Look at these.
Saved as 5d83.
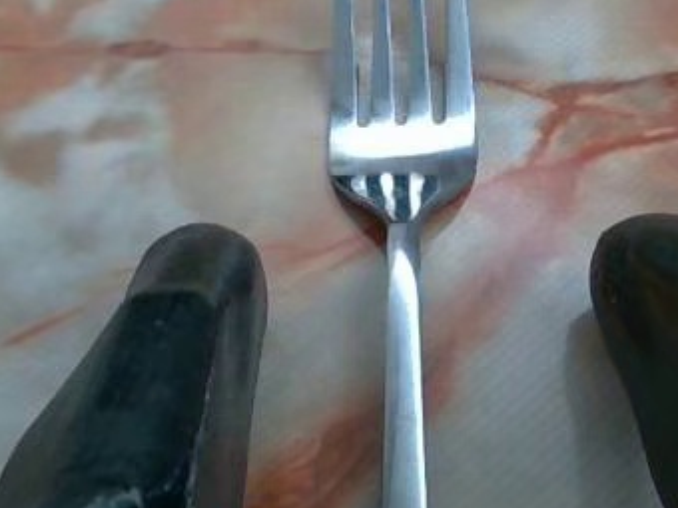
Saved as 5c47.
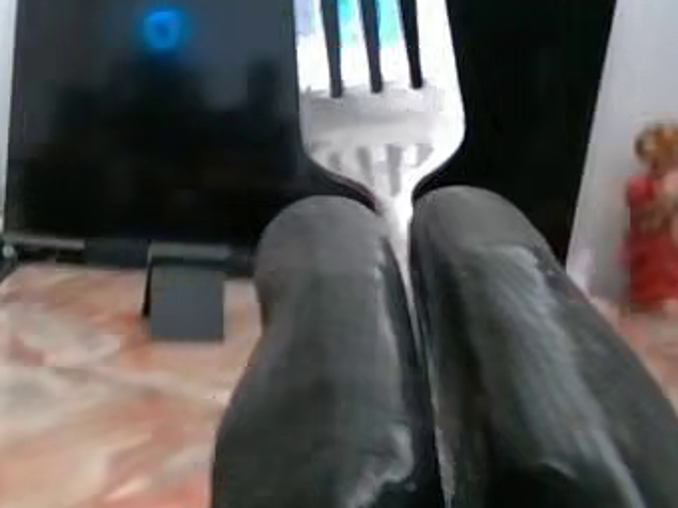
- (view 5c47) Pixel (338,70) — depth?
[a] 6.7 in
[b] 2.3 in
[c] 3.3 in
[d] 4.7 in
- d
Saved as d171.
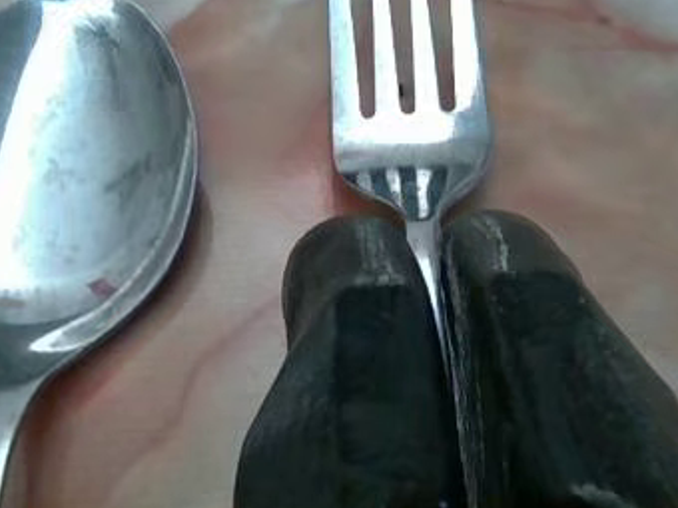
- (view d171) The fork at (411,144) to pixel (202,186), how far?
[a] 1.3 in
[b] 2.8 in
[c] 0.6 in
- a
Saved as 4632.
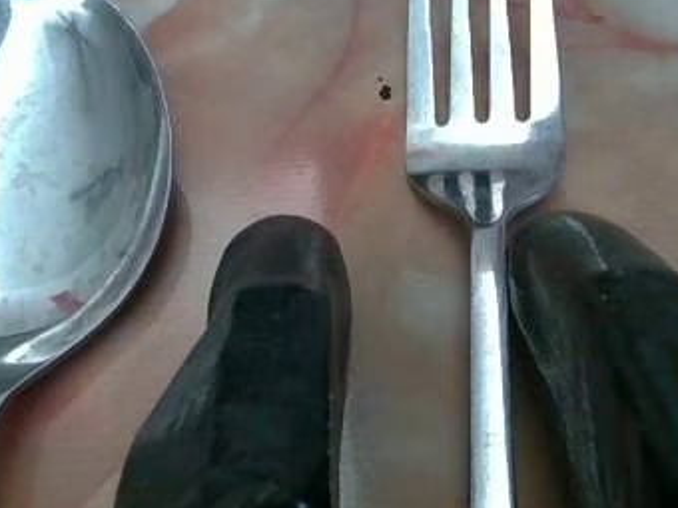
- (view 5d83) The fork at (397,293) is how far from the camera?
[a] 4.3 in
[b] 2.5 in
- a
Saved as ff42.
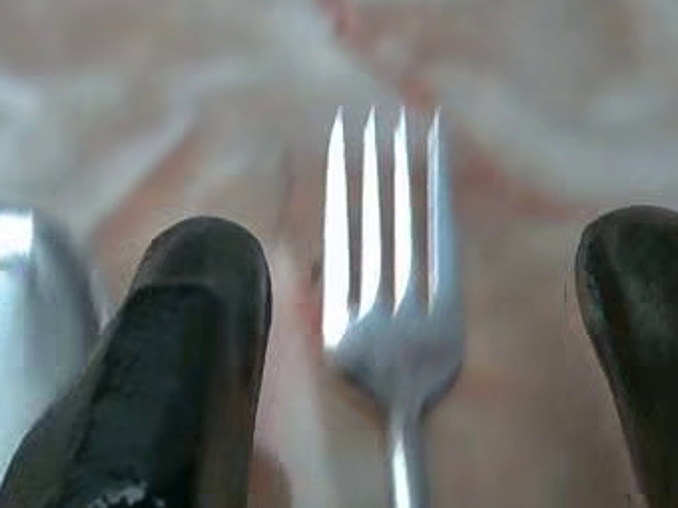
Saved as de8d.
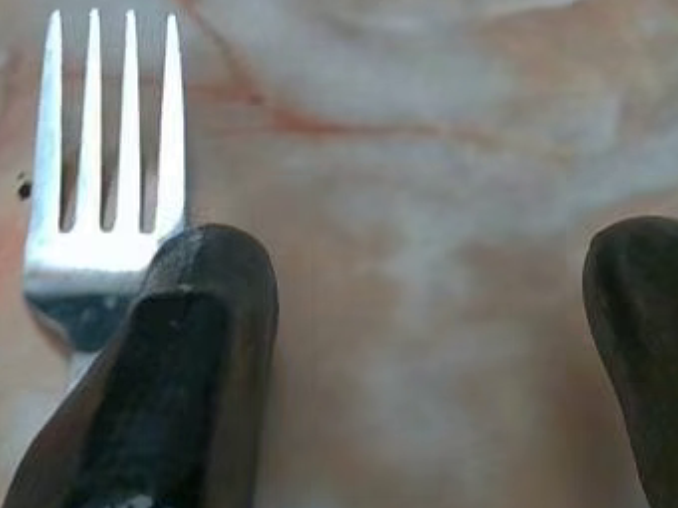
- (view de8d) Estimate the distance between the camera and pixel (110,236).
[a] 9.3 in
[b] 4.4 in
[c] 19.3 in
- b
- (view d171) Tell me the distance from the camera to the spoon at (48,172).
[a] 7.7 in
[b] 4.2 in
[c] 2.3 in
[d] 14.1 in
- b
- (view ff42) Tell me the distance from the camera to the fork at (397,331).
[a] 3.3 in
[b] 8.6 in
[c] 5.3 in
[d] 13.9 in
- c
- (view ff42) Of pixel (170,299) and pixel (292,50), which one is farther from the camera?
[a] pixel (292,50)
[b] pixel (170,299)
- a
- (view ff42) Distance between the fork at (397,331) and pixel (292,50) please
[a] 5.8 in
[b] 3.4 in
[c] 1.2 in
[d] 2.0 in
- b
